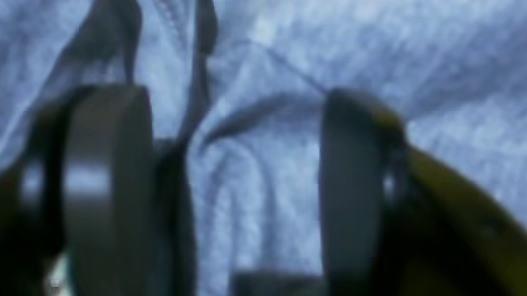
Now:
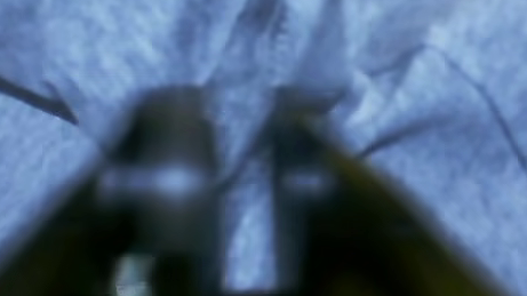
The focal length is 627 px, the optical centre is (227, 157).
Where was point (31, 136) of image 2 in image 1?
out of view
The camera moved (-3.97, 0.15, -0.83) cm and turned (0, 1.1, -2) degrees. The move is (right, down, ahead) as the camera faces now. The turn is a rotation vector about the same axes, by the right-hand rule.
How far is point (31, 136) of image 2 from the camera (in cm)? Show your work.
Same point in image 1: out of view, so can't triangulate
Depth ≈ 16.3 cm
